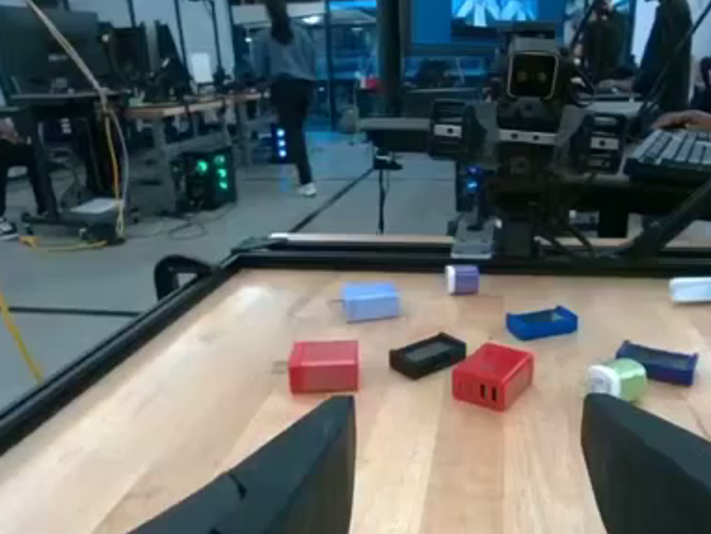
Input: Pushing the red block near (494, 374) away from the pale blue block near (371, 296): left or right, camera view?
1: right 2: left
Output: 1
Input: Does a push to the right in the image carry the pale blue block near (371, 296) toward or away from the red block near (494, 374)?
1: toward 2: away from
Output: 1
